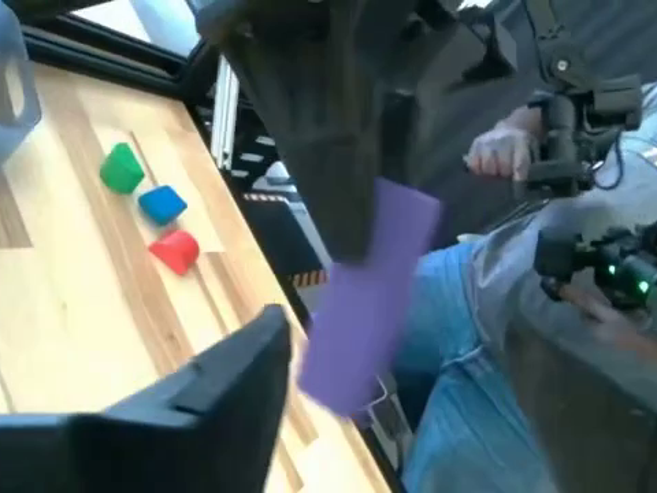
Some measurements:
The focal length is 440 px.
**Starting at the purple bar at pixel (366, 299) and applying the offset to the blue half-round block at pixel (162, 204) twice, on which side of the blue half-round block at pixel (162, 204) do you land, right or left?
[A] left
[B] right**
[A] left

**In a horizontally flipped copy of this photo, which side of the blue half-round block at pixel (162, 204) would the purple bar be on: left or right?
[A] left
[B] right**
[A] left

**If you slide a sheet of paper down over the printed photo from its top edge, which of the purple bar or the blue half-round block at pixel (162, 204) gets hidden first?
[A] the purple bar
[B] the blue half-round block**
[B] the blue half-round block

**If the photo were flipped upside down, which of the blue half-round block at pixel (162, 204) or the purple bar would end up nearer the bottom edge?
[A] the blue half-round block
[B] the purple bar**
[A] the blue half-round block

